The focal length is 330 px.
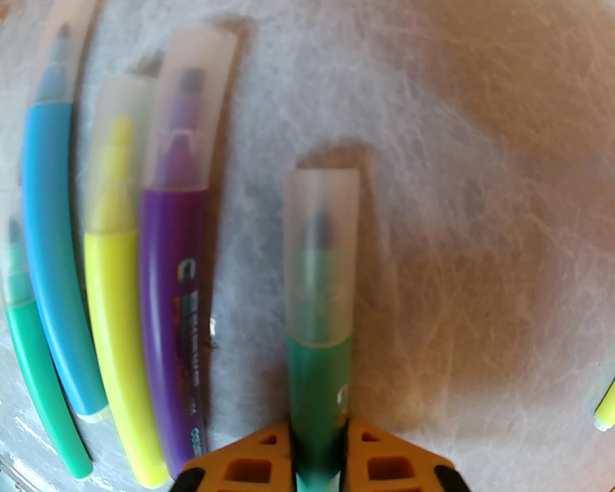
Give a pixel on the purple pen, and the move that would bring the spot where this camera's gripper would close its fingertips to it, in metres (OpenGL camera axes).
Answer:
(172, 312), offset (-0.033, 0.038, 0.023)

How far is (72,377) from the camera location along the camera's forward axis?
0.236 feet

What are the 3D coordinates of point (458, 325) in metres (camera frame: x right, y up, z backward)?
(0.041, -0.017, -0.082)

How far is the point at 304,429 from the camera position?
76 millimetres

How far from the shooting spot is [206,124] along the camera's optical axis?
0.062m

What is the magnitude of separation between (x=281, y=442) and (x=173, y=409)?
3.0 centimetres

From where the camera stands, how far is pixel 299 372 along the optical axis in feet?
0.238

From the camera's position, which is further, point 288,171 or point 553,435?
point 553,435

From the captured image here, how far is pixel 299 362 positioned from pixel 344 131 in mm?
53

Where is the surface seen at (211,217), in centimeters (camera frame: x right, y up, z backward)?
(-2.3, 1.1, -7.2)

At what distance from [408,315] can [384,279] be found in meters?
0.012

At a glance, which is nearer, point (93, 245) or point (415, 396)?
point (93, 245)

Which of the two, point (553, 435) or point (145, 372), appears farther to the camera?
point (553, 435)

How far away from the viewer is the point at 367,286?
0.078 metres

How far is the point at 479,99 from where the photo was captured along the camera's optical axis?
0.211 feet

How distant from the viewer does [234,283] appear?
0.077 m

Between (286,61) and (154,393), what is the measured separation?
0.089m

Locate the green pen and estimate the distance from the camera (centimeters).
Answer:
[320, 379], 7.1 centimeters

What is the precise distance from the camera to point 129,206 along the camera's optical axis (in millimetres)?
64
